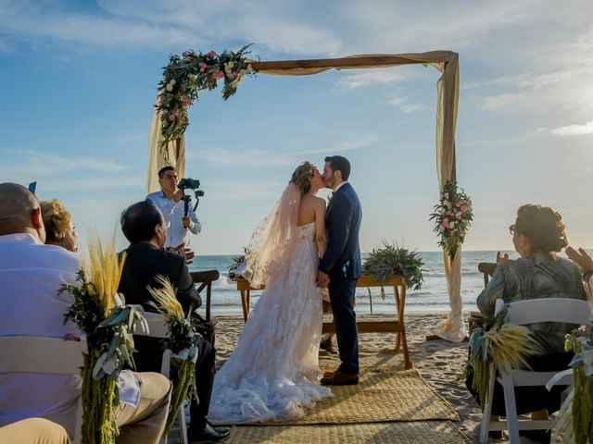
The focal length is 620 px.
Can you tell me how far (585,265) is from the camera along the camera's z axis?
3.50 m

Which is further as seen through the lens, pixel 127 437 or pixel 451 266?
pixel 451 266

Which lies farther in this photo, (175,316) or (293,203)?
(293,203)

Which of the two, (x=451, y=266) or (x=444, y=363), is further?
(x=451, y=266)

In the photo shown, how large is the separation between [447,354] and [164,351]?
187 inches

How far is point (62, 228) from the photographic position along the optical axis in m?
3.48

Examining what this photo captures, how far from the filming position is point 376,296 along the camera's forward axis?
23703 millimetres

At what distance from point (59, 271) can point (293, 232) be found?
384cm

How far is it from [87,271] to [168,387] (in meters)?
0.84

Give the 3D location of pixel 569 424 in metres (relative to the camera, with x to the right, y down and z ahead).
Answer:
(1.06, 0.79, 2.40)

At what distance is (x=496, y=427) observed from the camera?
12.7 ft

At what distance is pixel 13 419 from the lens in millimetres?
2195

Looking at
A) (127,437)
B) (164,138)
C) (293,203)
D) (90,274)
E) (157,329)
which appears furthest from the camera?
(164,138)

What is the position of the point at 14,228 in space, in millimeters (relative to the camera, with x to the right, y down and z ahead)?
(-1126, 28, 2465)

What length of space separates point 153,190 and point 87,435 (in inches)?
234

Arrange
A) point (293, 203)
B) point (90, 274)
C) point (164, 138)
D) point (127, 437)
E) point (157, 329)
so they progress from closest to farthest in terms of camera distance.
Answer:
point (90, 274)
point (127, 437)
point (157, 329)
point (293, 203)
point (164, 138)

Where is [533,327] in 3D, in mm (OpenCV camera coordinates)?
(1409, 632, 3676)

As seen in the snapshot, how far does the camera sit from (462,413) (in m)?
4.80

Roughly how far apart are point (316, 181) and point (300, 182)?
0.54 ft

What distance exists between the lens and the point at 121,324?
2.17 metres

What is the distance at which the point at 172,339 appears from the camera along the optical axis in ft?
10.2

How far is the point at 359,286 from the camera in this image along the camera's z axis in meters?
6.73

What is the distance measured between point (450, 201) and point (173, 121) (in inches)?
139
